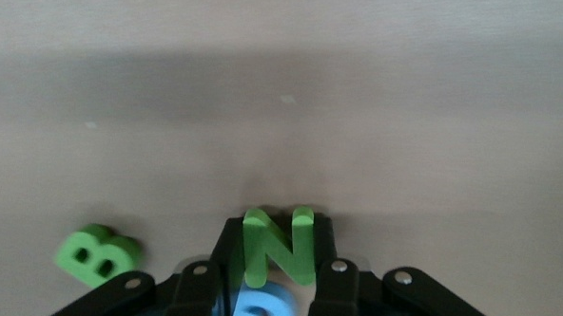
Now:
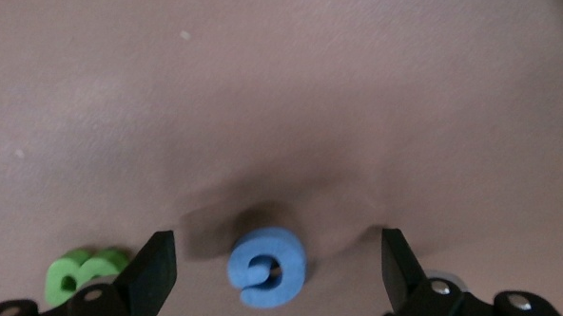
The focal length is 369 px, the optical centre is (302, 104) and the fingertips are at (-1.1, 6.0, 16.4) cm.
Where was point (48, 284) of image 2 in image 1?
[63, 252]
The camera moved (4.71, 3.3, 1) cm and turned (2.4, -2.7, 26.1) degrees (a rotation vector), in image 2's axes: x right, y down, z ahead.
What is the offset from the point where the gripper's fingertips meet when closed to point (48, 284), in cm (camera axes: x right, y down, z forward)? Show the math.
Match in image 1: (63, 252)
Lens distortion: small
With the camera's turn undone = (63, 252) rotated by (-2.4, 2.7, -26.1) degrees = (173, 353)
Disparity in x = 173 - 48 = 125 px
Pixels from centre = 173 - 302 = -129 px
Depth = (focal length · move right - pixels from centre · move ahead) / disparity = (369 · 4.71 - (-129) · 1) / 125 = (1737.99 - (-129)) / 125 = 1866.99 / 125 = 14.9 cm
Right of the camera ≈ -10.4 cm
Down from the camera ≈ 7.4 cm
From the fingertips = (right, down, depth) - fingertips = (-10.4, 7.4, 14.9) - (-1.1, 6.0, 16.4) = (-9.3, 1.4, -1.5) cm
Between the fingers? no
